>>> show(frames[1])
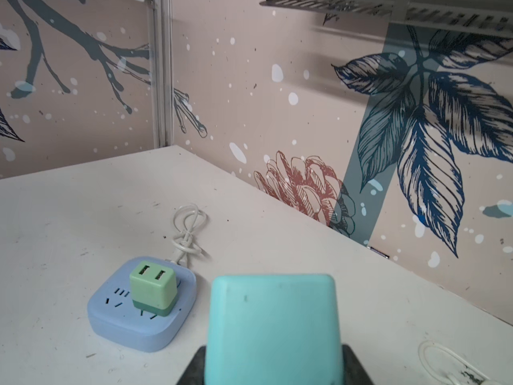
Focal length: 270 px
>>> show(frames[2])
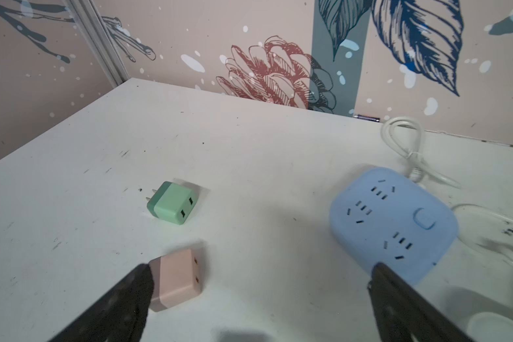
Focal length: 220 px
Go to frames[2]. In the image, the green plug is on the left.
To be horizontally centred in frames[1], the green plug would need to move right.
